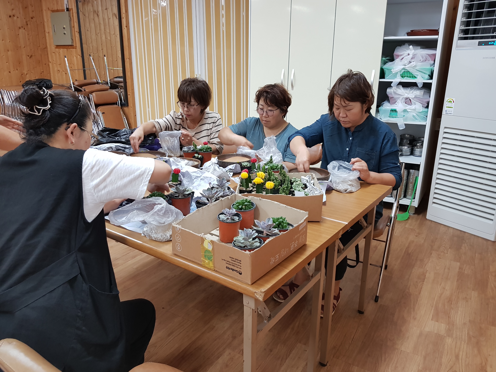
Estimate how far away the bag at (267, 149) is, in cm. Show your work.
Edges: (273, 135), (273, 162)
True span: about 16.4 cm
Span in the image = 162 - 135 = 27 px
Focal length: about 370 px
Distance = focal length * true span / span in the image = 370 * 16.4 / 27 = 224.7 cm
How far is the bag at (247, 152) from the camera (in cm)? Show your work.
Edges: (236, 148), (255, 154)
True span: about 12.5 cm
Span in the image = sqrt((255 - 236)^2 + (154 - 148)^2) = 20 px
Distance = focal length * true span / span in the image = 370 * 12.5 / 20 = 231.2 cm
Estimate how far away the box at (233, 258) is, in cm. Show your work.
Edges: (185, 217), (293, 252)
True span: about 37.5 cm
Span in the image = sqrt((293 - 185)^2 + (252 - 217)^2) = 114 px
Distance = focal length * true span / span in the image = 370 * 37.5 / 114 = 121.7 cm
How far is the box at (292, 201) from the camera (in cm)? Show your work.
Edges: (245, 193), (318, 221)
True span: about 33.9 cm
Span in the image = sqrt((318 - 245)^2 + (221 - 193)^2) = 78 px
Distance = focal length * true span / span in the image = 370 * 33.9 / 78 = 160.8 cm
